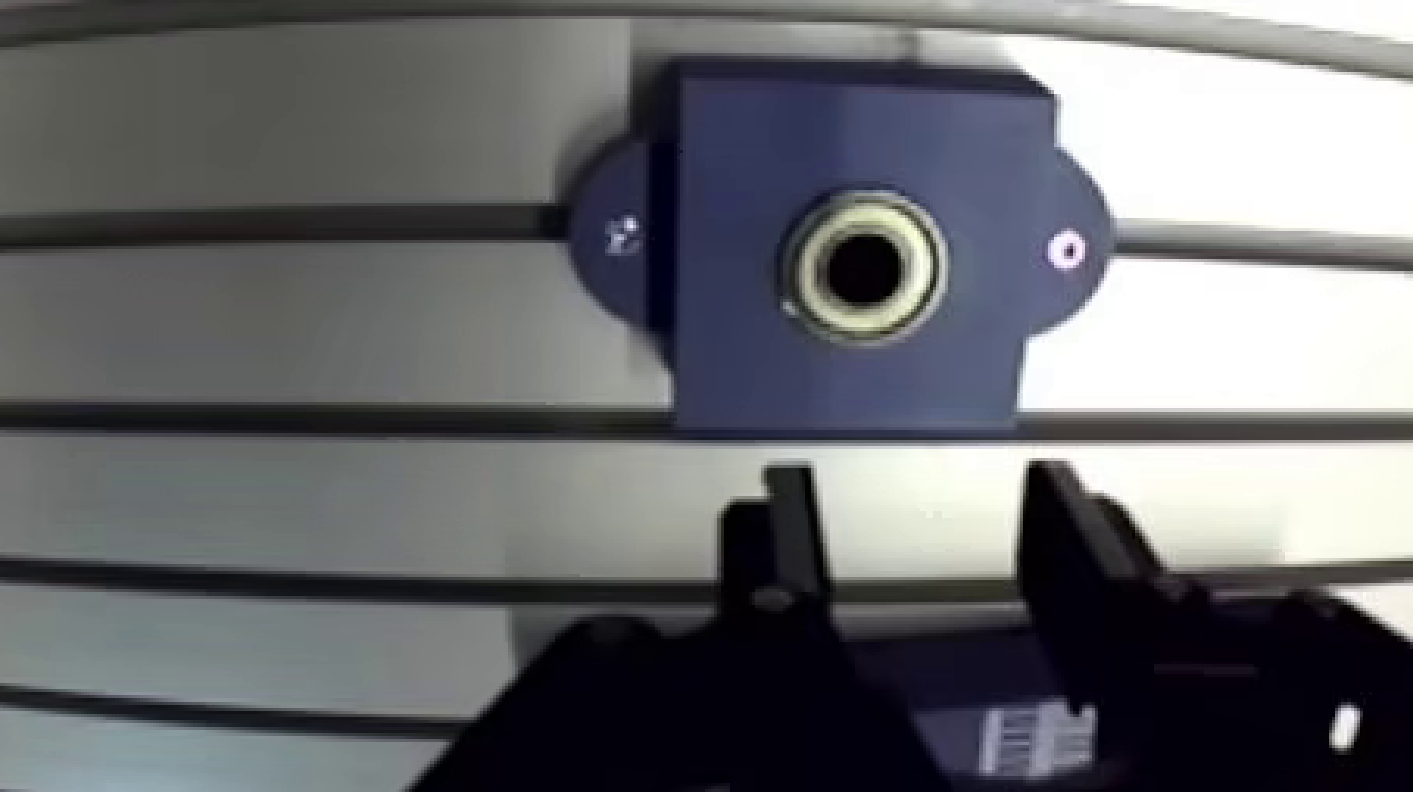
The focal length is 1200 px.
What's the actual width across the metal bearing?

3.4 cm

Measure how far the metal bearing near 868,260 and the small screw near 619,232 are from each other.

5.2 cm

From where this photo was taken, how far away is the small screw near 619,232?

24.9 cm

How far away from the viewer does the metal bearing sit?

24.0 cm

